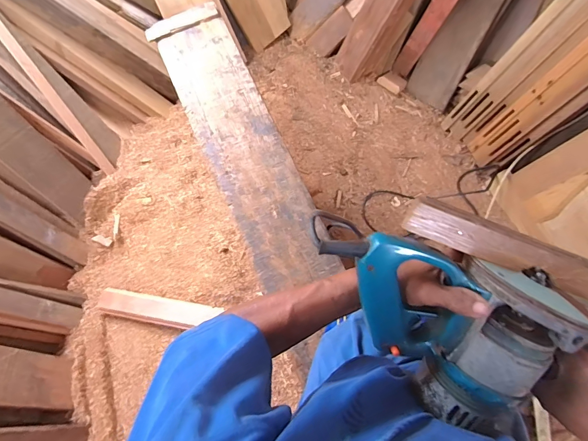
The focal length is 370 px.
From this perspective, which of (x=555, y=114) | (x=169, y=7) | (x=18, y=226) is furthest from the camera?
(x=169, y=7)

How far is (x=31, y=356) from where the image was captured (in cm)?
79.3

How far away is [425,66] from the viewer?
57.98 inches

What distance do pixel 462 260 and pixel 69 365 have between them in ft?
2.929

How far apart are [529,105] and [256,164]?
3.080ft

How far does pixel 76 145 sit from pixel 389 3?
3.567 feet

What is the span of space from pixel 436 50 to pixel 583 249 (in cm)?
88.2

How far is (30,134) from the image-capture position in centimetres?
96.2

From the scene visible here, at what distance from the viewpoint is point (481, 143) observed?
1366mm

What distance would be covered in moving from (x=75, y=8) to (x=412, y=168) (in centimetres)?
124.3

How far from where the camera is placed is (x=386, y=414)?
1.222ft

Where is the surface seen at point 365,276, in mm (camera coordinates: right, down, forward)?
(74, 57, 375)

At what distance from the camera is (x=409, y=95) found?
60.97 inches

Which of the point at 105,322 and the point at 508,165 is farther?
the point at 508,165

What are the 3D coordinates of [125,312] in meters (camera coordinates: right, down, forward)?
(-0.403, 0.220, 0.895)

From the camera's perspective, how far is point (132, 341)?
95.0 centimetres

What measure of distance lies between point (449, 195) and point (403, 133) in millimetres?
311

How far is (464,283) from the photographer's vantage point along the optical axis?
0.376 meters

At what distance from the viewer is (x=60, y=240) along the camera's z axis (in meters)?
1.025

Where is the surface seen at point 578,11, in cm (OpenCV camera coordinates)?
(77.7, -57.2, 97.4)

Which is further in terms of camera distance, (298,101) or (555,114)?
(298,101)

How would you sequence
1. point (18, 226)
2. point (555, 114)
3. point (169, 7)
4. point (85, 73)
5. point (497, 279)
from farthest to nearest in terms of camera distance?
point (169, 7) > point (85, 73) > point (555, 114) > point (18, 226) > point (497, 279)
